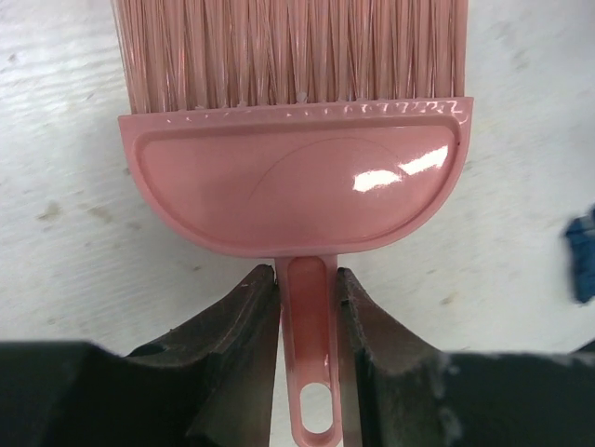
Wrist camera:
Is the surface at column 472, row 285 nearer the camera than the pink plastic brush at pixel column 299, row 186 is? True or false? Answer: false
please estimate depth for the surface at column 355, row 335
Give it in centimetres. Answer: 8.4 cm
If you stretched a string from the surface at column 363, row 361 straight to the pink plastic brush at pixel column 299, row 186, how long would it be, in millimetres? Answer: 79 mm
